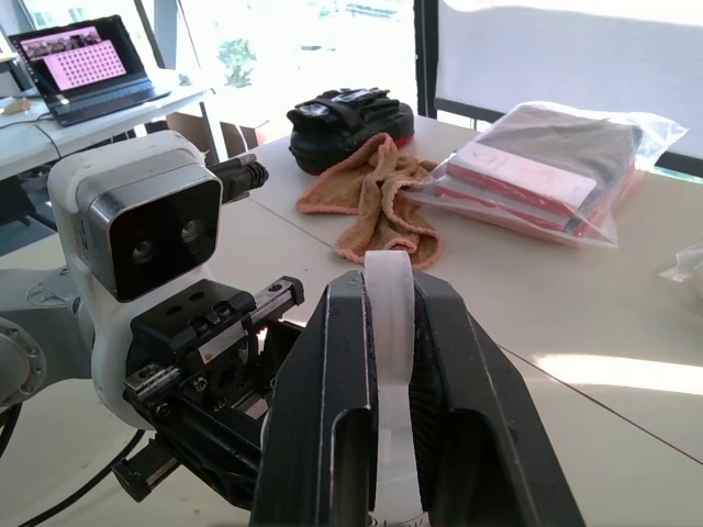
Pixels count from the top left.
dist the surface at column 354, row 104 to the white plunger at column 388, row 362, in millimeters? 669
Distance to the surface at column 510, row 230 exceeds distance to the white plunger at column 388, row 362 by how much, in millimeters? 433
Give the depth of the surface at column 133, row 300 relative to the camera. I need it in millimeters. 142
